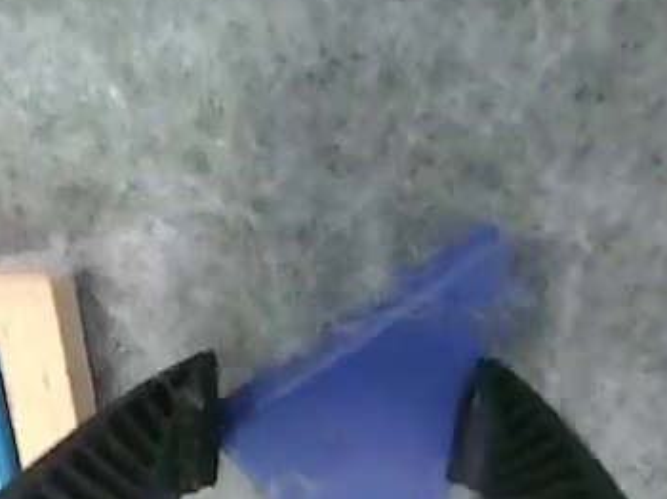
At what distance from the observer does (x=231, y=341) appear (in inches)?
4.97

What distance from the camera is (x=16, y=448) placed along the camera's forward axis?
0.12 meters

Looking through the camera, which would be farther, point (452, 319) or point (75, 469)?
point (452, 319)

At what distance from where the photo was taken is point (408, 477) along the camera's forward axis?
4.79 inches

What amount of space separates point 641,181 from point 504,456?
0.04 m

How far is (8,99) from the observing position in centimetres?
11.9

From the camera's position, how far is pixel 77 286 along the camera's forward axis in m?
0.12

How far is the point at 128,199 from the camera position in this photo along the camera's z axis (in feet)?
0.40

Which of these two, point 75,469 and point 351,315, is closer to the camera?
point 75,469

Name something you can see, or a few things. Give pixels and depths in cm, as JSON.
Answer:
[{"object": "square wooden tray", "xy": [69, 334], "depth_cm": 12.1}, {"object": "blue triangle", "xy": [363, 446], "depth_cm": 11.9}, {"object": "grey bench", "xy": [534, 18], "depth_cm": 11.3}]

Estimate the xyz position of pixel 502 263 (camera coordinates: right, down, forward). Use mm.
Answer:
(23, 2, 120)

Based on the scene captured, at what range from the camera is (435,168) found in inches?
4.66

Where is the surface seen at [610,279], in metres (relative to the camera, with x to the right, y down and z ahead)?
(0.039, 0.004, 0.121)

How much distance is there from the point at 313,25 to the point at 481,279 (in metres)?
0.04

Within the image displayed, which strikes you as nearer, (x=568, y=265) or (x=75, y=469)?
(x=75, y=469)

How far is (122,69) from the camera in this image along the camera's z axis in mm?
117

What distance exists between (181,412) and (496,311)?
46 millimetres
